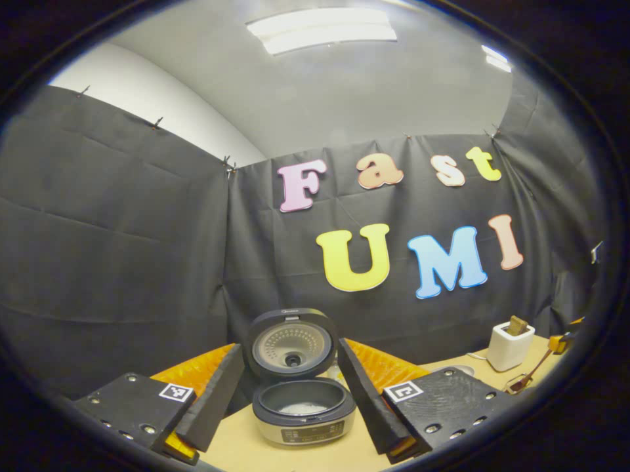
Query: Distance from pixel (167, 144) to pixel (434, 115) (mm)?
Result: ~2839 millimeters
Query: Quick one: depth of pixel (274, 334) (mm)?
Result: ~466 millimeters
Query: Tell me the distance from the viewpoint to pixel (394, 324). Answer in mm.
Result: ~818 millimeters
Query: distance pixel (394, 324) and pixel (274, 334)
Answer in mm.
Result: ~602 millimeters
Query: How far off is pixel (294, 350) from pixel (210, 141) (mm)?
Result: ~2101 millimeters
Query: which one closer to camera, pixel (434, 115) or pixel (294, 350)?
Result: Pixel (294, 350)
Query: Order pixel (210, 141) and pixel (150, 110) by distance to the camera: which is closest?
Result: Pixel (150, 110)
